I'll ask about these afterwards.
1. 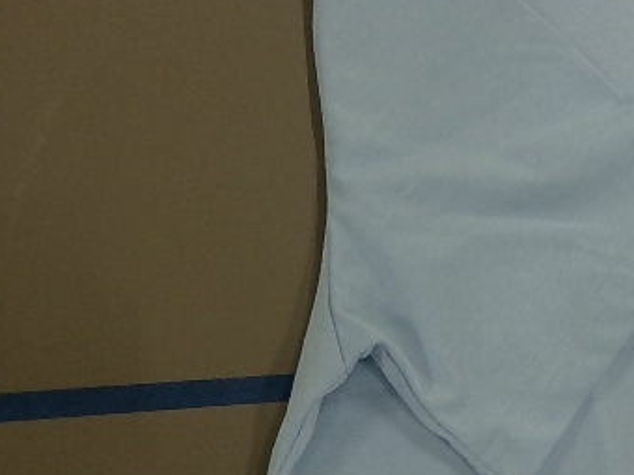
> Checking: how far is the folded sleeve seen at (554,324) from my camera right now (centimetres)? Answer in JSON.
{"value_cm": 34.4}
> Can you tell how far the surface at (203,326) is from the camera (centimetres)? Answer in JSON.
{"value_cm": 32.9}
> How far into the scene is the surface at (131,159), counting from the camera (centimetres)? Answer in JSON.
{"value_cm": 34.6}
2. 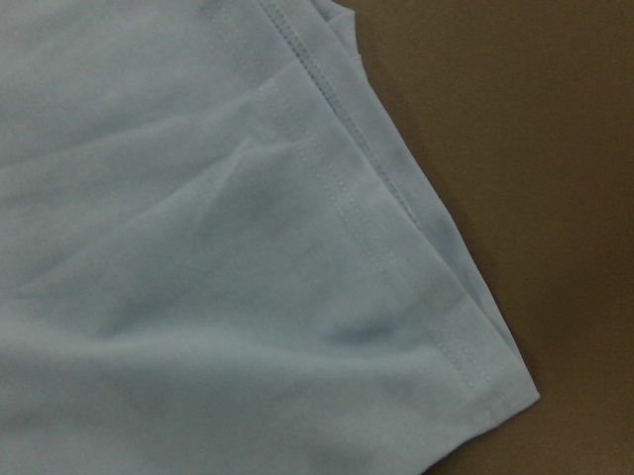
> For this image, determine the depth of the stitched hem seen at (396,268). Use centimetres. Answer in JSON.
{"value_cm": 17.2}
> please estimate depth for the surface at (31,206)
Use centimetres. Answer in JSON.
{"value_cm": 17.7}
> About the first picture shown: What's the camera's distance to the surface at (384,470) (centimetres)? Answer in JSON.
{"value_cm": 31.9}
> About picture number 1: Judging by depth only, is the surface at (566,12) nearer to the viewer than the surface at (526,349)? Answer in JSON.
{"value": false}
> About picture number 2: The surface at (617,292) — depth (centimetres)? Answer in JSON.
{"value_cm": 17.0}
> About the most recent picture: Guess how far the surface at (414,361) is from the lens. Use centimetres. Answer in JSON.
{"value_cm": 16.8}
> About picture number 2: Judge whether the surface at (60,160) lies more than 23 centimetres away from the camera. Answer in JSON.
{"value": false}
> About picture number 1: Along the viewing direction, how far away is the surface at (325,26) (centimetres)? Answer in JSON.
{"value_cm": 37.4}
